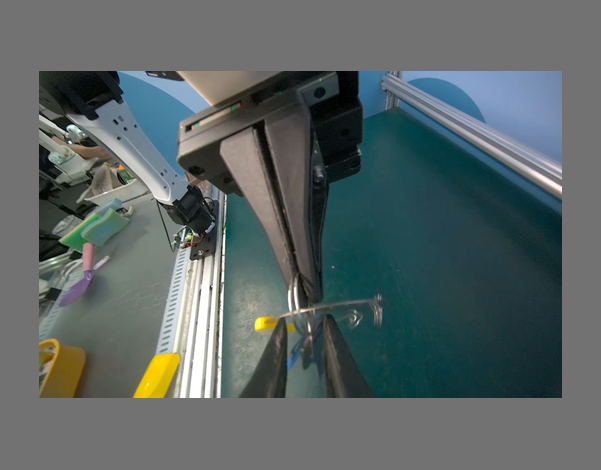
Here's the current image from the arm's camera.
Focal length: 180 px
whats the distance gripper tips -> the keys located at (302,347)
0.018 m
